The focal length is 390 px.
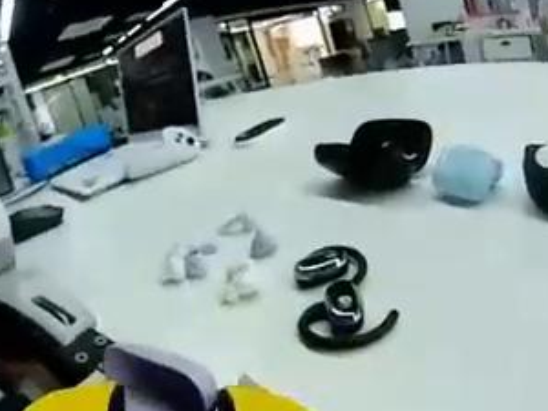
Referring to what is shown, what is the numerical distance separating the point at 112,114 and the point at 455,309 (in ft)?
19.70

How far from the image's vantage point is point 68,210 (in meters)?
0.52

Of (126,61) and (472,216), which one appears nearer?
(472,216)

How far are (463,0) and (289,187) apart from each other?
3841 millimetres

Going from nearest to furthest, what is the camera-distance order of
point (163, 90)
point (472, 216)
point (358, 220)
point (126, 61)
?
point (472, 216), point (358, 220), point (163, 90), point (126, 61)

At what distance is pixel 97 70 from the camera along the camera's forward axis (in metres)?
5.11

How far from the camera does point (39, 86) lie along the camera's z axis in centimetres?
490.9

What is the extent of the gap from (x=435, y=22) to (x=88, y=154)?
15.538ft

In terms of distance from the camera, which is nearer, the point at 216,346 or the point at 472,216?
the point at 216,346

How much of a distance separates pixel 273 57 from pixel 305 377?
19.016ft

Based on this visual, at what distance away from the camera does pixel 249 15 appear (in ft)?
17.45

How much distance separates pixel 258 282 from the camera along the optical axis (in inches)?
9.30

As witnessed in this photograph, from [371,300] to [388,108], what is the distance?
19.31 inches

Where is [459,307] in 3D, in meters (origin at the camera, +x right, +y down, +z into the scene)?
(0.094, 0.048, 0.170)

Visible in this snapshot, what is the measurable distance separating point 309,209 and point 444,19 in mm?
4936

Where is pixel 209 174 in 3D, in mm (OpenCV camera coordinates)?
(-85, -41, 501)

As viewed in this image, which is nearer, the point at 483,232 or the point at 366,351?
the point at 366,351

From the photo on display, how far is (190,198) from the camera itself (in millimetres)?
424

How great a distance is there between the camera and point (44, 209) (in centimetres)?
46.5

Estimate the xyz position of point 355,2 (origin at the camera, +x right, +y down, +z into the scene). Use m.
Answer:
(1.393, -3.016, 5.224)

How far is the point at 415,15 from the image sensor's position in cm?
445.1

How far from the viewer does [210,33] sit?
5.35m

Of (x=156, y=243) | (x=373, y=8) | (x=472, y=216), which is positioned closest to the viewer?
(x=472, y=216)
